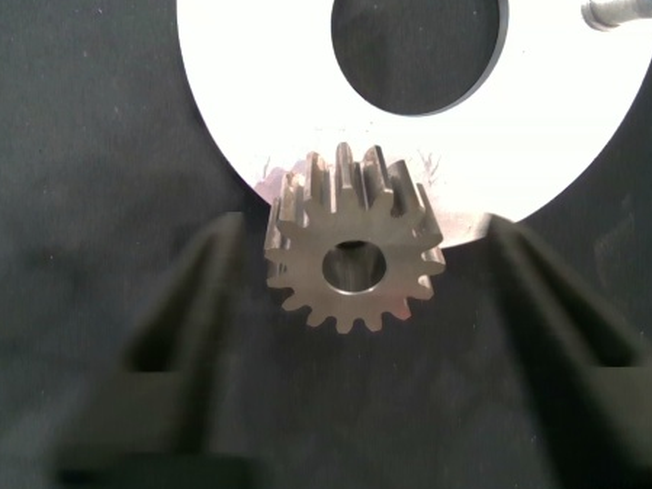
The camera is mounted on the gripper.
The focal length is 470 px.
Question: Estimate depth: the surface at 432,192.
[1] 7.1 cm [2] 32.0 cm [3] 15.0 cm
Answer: [3] 15.0 cm

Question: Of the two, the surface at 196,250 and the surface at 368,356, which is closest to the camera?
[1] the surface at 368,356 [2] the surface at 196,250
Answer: [2] the surface at 196,250

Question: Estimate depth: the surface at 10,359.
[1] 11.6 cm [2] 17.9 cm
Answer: [2] 17.9 cm

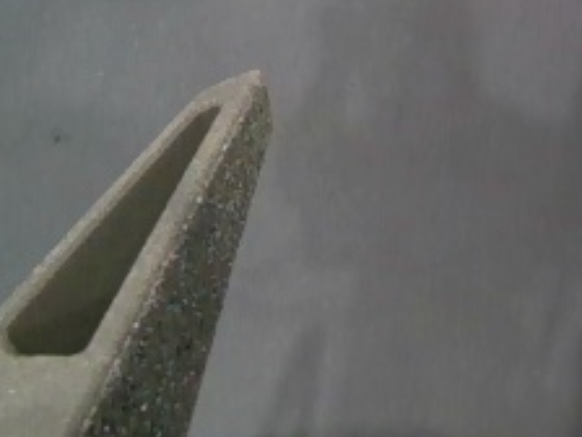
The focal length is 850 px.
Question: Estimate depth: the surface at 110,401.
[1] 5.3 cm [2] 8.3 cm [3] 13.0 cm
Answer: [2] 8.3 cm

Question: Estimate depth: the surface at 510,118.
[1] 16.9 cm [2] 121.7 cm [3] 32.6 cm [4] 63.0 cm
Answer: [3] 32.6 cm

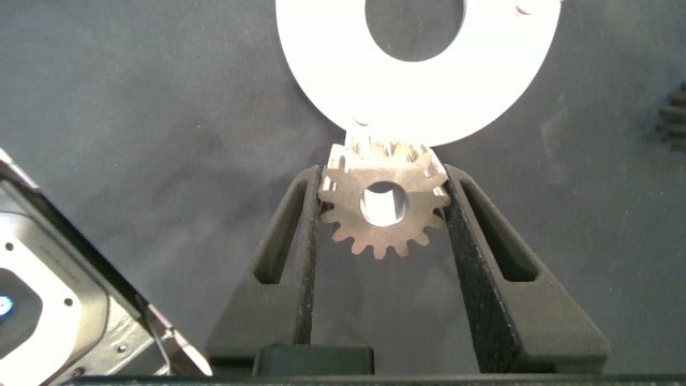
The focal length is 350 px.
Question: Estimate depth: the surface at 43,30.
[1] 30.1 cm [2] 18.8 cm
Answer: [2] 18.8 cm

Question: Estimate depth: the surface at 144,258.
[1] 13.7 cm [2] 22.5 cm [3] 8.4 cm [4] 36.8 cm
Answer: [2] 22.5 cm

